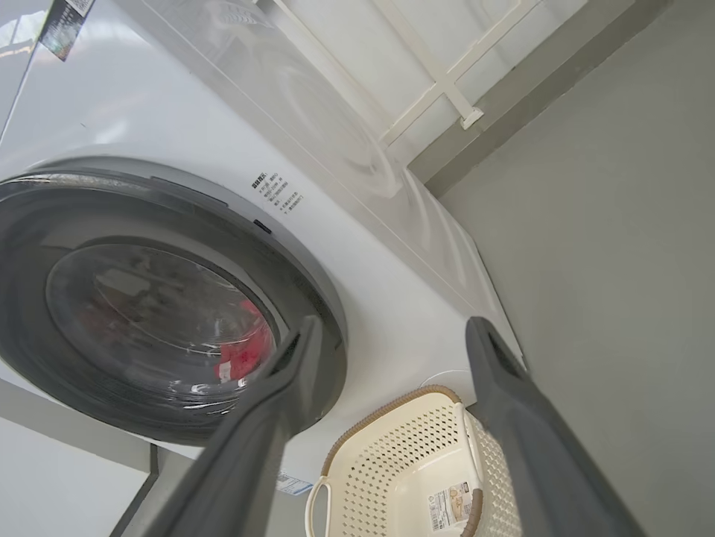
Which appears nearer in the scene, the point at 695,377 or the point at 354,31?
the point at 695,377

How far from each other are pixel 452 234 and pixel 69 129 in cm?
54.6

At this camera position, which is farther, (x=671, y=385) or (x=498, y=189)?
(x=498, y=189)

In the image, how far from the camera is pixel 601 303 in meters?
0.514

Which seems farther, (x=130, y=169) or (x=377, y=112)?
(x=377, y=112)

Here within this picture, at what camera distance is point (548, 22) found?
986mm

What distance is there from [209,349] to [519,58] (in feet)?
3.719

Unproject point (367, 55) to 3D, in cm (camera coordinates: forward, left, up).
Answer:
(101.0, -2.7, 59.8)

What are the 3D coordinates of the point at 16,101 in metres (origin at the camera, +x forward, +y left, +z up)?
(0.325, 0.304, 0.148)

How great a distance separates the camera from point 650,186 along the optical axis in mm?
559

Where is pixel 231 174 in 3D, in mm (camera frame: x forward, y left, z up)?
(360, 123, 92)

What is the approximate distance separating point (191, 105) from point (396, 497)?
625mm

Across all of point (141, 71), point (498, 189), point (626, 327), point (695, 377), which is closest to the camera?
point (141, 71)

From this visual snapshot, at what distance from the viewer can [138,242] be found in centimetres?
38.5

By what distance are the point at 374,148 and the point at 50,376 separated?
58.2 centimetres

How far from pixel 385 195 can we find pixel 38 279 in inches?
16.86

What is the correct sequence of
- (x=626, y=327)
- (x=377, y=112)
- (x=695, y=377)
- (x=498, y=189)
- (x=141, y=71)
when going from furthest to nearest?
1. (x=377, y=112)
2. (x=498, y=189)
3. (x=626, y=327)
4. (x=695, y=377)
5. (x=141, y=71)

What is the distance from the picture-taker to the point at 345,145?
0.504 meters

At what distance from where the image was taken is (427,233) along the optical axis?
0.538 m

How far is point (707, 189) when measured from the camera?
481mm

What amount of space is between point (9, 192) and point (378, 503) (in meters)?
0.619

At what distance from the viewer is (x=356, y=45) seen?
998 millimetres

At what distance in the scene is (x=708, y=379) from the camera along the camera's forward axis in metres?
0.364
